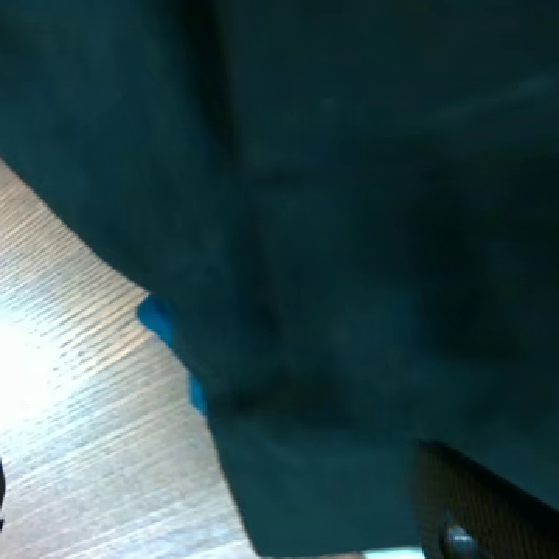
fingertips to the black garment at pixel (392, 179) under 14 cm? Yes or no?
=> yes
